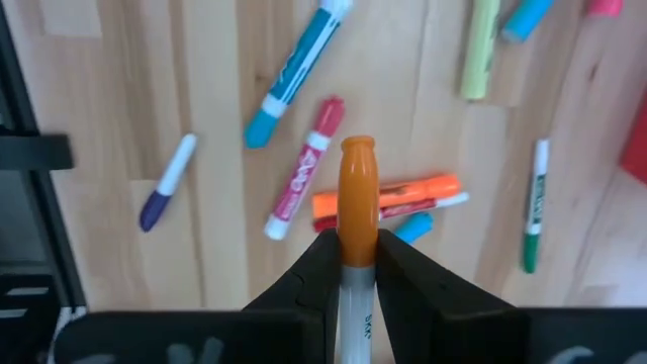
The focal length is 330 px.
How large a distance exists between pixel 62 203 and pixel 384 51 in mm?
272

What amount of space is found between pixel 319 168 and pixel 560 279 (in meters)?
0.29

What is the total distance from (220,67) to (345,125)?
0.327ft

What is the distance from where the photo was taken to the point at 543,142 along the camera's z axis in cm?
27.5

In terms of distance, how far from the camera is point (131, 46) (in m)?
0.22

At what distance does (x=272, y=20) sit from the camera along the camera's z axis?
222 millimetres

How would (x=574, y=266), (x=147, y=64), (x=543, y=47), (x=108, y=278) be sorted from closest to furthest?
(x=147, y=64) → (x=543, y=47) → (x=108, y=278) → (x=574, y=266)

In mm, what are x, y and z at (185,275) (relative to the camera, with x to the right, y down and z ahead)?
(-123, 81, 288)

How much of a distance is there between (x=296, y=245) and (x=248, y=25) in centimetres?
17.7

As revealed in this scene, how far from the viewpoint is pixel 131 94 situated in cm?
22.9

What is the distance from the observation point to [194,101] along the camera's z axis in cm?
23.6

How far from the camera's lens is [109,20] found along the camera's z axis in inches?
8.33

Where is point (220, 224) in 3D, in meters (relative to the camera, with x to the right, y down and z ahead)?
(-0.087, 0.034, 0.274)

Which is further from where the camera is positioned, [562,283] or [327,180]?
[562,283]

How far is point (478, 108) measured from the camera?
0.862ft

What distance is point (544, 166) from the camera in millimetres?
280

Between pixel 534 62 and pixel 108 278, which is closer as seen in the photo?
pixel 534 62

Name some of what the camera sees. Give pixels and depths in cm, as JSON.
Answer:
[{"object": "orange-capped marker", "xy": [356, 206], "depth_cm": 9.2}]
